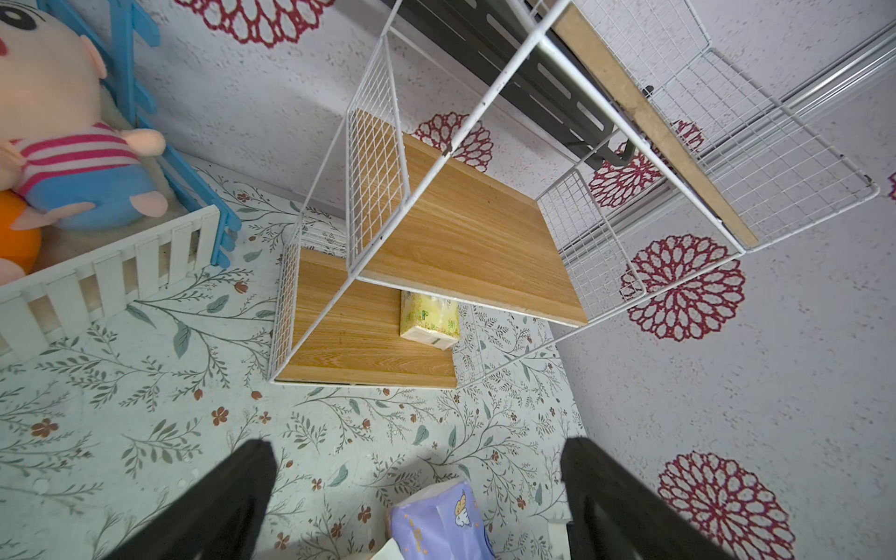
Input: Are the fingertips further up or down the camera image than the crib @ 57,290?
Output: In the camera image, the fingertips appear further down.
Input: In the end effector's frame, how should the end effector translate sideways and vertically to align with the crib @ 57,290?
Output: You'd move 29.4cm left and 3.3cm down.
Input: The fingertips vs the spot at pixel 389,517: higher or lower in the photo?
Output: In the photo, the fingertips appear higher than the spot at pixel 389,517.
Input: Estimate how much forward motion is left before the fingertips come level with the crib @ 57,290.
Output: It's 15.5cm.
